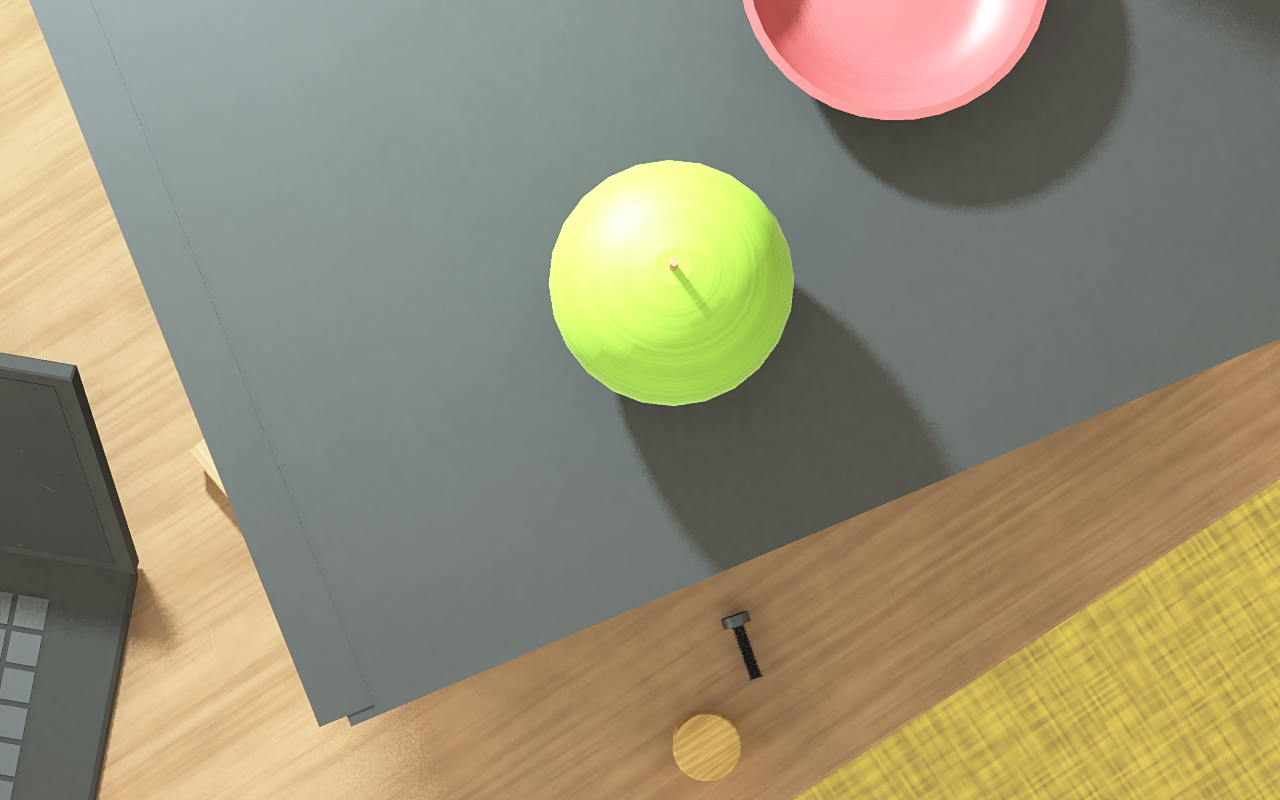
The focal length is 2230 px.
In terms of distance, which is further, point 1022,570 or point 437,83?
point 1022,570

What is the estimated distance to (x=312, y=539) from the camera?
0.68 metres

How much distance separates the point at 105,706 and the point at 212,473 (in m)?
0.14

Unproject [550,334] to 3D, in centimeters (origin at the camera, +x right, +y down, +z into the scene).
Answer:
(-2.7, -2.0, 68.4)

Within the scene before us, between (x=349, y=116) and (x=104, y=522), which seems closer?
(x=349, y=116)

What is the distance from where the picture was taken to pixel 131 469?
3.861ft

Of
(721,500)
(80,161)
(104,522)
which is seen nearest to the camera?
(721,500)

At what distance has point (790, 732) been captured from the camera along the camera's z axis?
116.5 cm

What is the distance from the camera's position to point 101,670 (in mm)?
1156

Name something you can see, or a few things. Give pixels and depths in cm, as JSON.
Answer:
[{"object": "bolt", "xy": [743, 641], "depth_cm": 116.0}]

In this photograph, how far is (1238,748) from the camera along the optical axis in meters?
1.79

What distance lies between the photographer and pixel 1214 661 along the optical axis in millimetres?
1797

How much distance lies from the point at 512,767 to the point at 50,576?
260 mm

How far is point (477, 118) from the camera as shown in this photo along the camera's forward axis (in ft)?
2.26

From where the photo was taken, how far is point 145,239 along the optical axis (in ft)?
2.25

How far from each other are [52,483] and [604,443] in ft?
1.57

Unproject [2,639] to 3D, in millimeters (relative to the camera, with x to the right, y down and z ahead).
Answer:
(-330, 124, 1156)

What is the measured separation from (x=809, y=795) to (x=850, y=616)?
0.65 m
